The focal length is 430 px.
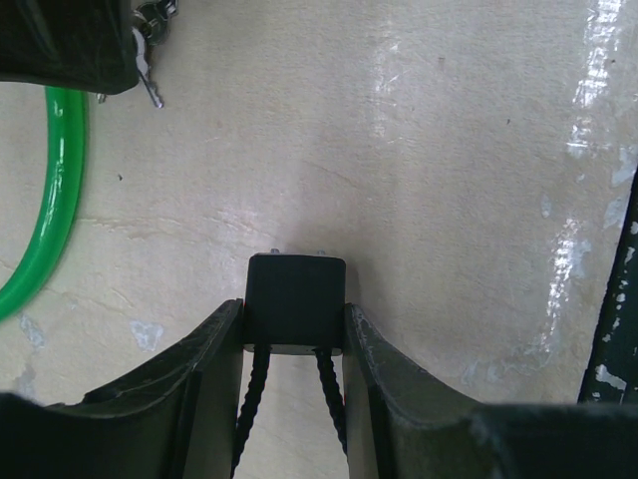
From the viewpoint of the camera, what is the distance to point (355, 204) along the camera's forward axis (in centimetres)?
15.8

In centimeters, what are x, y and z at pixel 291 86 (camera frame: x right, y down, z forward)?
(-1.0, -5.5, 15.5)

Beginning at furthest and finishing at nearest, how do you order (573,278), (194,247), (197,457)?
(194,247) → (573,278) → (197,457)

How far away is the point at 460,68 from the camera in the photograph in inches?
5.49

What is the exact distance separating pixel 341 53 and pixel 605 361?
0.14m

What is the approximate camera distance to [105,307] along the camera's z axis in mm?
199

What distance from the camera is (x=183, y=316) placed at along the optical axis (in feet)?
0.62

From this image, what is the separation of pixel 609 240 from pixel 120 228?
0.620ft

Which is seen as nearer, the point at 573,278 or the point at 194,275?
the point at 573,278

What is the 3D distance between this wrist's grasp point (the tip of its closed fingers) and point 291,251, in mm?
29

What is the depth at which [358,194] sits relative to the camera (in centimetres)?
15.7

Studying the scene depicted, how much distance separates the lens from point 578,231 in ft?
0.46

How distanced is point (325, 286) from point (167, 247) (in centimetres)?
7.9

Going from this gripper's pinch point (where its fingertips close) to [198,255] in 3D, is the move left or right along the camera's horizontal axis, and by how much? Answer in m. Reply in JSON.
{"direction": "left", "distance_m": 0.042}

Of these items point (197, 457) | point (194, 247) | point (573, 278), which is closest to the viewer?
point (197, 457)

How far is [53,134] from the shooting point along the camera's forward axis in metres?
0.17

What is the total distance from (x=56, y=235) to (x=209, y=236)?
2.84 inches

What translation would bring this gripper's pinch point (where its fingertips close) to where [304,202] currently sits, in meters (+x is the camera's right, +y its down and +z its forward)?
(0.003, -0.040, 0.015)

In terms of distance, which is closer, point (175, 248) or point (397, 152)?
point (397, 152)

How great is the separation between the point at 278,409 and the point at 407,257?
0.09 metres

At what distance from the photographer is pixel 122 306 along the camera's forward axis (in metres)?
0.20

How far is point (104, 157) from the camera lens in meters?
0.18

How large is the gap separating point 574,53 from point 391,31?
0.06m

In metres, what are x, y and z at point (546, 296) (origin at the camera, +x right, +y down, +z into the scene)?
(0.079, 0.020, 0.148)

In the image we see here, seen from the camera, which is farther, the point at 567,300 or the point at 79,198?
the point at 79,198

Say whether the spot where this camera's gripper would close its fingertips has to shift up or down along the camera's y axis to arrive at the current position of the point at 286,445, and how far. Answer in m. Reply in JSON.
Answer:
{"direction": "down", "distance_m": 0.066}

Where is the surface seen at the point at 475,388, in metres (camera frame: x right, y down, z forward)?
(0.059, 0.056, 0.162)
